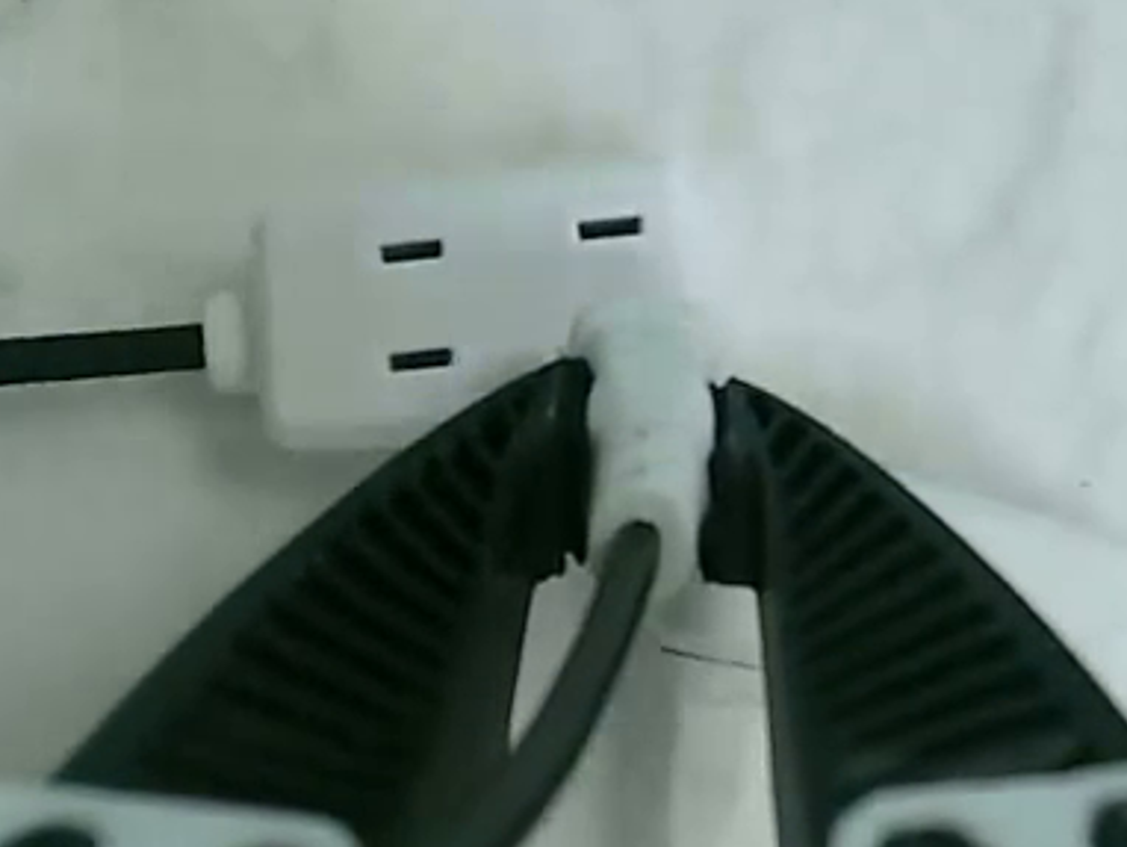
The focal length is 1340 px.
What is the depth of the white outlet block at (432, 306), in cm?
16.2
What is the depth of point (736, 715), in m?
0.155
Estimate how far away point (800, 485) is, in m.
0.117
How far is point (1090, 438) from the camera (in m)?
0.160
